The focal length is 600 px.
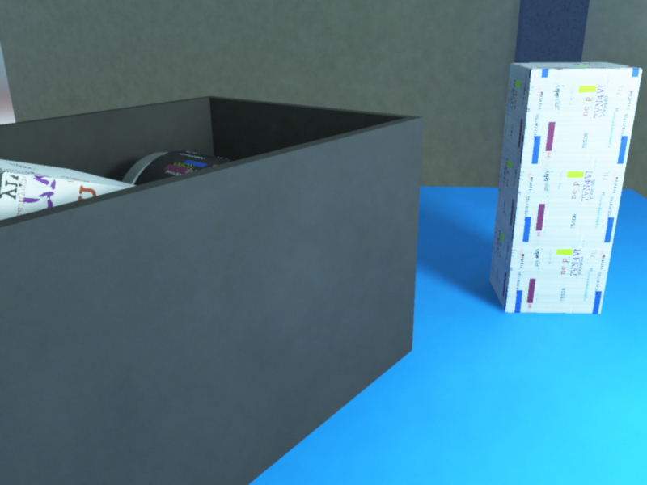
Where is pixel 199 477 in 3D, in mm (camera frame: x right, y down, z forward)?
(-59, 111, 282)

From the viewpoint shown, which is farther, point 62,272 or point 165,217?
point 165,217

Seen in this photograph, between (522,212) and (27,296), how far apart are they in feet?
1.20

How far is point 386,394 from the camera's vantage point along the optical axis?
38.8 cm

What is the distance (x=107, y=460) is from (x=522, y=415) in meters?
0.25

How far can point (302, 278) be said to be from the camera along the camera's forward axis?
0.31 metres

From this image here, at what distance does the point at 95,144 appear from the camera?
1.356ft

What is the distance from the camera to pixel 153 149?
1.484ft

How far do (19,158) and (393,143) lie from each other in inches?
9.19

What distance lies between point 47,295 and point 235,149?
0.975 feet

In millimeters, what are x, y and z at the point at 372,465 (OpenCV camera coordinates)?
(27, 122, 326)

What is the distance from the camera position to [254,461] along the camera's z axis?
313 millimetres

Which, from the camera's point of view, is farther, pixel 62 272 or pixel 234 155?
pixel 234 155

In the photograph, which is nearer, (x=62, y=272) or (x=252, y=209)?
(x=62, y=272)

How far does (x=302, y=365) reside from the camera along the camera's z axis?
1.084 ft

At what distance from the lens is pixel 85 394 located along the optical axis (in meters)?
0.22

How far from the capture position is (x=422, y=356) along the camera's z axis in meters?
0.43
